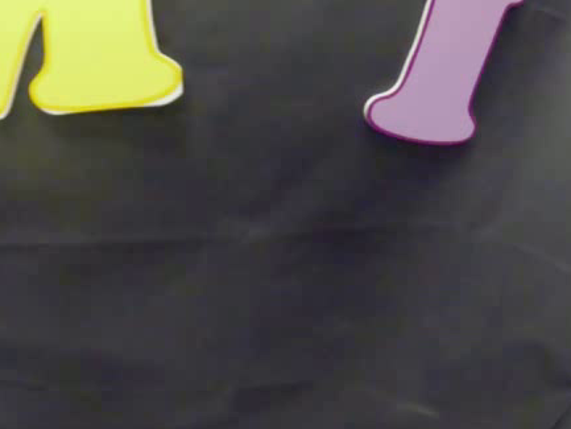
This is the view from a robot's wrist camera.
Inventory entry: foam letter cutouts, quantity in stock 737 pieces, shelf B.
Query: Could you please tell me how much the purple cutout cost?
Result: The photo can't show what the purple cutout cost, so I can't tell.
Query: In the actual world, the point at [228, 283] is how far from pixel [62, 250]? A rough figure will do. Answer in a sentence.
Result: The distance from the point at [228, 283] to pixel [62, 250] is 20 cm.
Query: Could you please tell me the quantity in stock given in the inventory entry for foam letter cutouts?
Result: The inventory entry lists 737 pieces in stock.
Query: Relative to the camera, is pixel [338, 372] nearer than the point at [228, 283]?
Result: No
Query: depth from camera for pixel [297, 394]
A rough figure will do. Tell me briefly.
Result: Pixel [297, 394] appears at a camera distance of 59 cm.
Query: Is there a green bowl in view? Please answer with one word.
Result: No
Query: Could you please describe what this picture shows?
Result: The picture shows the lower parts of a yellow cutout and a purple cutout, which look like letters, against a dark, slightly creased surface.
